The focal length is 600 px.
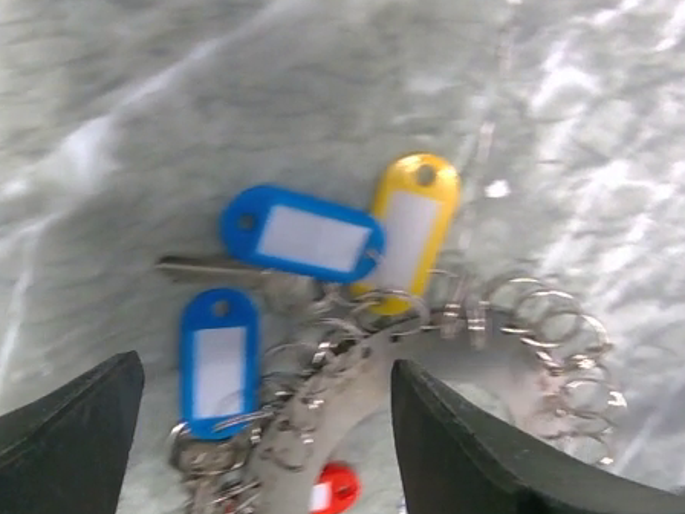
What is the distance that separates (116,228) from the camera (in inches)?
5.88

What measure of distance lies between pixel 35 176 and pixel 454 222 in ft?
0.394

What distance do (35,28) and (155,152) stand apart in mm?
37

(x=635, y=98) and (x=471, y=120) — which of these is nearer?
(x=471, y=120)

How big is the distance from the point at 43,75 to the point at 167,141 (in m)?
0.031

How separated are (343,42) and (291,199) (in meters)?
0.042

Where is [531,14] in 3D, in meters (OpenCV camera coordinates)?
(0.052, -0.067, 0.176)

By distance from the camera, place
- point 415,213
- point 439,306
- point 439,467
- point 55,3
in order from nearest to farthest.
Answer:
point 439,467
point 55,3
point 415,213
point 439,306

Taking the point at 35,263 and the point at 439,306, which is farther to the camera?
the point at 439,306

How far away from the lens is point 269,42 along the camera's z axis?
0.149m

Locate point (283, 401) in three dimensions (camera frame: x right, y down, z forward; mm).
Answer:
(-19, 46, 188)

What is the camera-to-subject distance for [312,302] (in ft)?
0.590

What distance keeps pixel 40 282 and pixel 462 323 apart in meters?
0.133

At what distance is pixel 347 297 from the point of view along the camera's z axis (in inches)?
7.24

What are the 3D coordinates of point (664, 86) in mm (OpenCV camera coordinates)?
(103, -54, 205)

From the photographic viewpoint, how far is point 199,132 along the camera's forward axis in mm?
150

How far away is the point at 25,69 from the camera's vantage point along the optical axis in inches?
5.09

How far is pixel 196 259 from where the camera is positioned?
161mm

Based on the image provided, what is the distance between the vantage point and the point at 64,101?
0.442ft

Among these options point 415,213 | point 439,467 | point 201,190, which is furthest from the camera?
point 415,213

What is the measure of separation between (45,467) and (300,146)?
0.104 metres

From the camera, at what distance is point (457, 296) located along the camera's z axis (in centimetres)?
20.2

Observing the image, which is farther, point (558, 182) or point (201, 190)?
point (558, 182)
